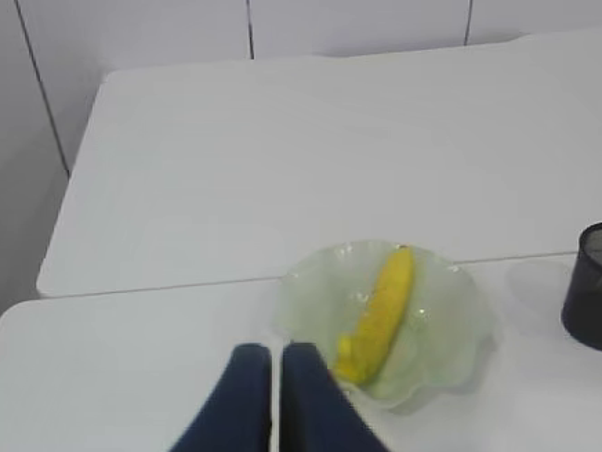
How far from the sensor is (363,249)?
76.9 centimetres

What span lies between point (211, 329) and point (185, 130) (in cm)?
43.9

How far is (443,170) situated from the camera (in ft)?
3.156

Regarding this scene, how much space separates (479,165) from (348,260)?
0.310 m

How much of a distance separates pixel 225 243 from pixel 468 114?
18.05 inches

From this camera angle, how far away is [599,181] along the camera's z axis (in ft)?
3.039

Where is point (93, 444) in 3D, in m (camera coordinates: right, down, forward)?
(-0.197, 0.207, 0.640)

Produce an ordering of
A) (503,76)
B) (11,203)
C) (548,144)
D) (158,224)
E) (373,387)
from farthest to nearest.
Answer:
(11,203) > (503,76) > (548,144) > (158,224) > (373,387)

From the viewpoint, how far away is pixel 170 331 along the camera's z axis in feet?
2.453

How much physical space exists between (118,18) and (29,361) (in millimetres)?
702

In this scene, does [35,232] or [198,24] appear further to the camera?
[35,232]

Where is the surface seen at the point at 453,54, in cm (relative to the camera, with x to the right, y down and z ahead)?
(27.1, -30.6, 122.9)

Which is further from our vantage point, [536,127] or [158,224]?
[536,127]

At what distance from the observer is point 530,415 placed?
0.655 metres

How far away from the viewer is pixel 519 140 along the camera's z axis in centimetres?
101.3

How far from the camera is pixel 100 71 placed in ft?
4.130

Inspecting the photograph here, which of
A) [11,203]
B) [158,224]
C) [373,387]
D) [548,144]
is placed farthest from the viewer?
[11,203]

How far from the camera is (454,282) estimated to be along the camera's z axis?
0.733 metres

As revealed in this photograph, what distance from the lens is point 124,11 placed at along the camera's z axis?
46.76 inches

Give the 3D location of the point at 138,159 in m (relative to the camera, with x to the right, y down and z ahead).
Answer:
(-0.248, -0.101, 1.023)

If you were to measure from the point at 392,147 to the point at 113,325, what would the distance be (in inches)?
19.21

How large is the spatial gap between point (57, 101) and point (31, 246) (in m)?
0.398

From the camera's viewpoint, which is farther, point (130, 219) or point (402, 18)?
point (402, 18)
